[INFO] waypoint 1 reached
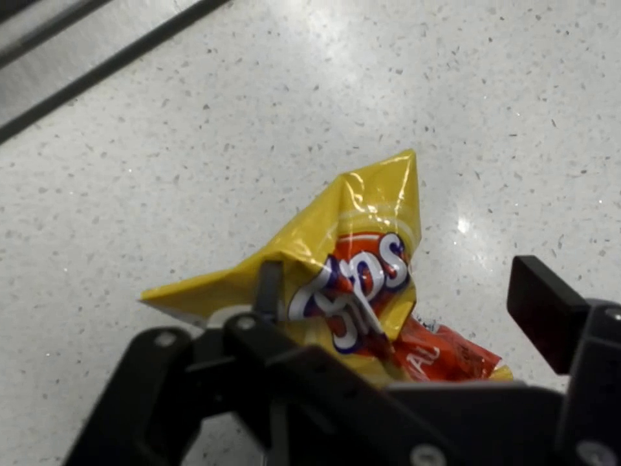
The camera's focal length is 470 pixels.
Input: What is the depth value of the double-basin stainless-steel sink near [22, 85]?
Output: About 215 millimeters
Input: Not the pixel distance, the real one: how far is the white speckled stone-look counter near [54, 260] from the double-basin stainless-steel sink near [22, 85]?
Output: About 81 millimeters
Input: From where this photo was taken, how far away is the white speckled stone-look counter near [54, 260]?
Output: About 224 millimeters
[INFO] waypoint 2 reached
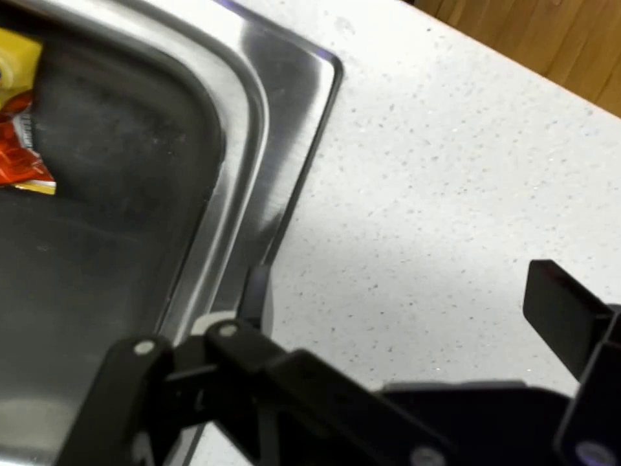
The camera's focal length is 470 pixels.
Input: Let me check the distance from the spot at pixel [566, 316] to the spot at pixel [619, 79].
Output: About 1501 millimeters
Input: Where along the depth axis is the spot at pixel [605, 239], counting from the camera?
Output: About 356 millimeters
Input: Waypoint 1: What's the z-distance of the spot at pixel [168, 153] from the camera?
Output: About 229 millimeters
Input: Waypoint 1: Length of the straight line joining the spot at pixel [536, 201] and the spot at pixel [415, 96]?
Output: About 82 millimeters
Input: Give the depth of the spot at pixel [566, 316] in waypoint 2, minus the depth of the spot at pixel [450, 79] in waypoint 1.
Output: -106 millimeters
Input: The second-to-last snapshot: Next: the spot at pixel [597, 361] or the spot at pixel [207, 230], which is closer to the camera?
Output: The spot at pixel [597, 361]
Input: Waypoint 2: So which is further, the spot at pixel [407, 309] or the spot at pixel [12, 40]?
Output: The spot at pixel [407, 309]
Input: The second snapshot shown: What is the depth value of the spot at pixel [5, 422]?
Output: About 335 millimeters
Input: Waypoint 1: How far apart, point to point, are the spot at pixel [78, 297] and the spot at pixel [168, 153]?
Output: About 80 millimeters
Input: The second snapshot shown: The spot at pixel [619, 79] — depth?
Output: About 1330 millimeters
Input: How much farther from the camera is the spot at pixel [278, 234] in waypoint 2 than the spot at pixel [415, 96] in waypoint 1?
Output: 63 millimeters
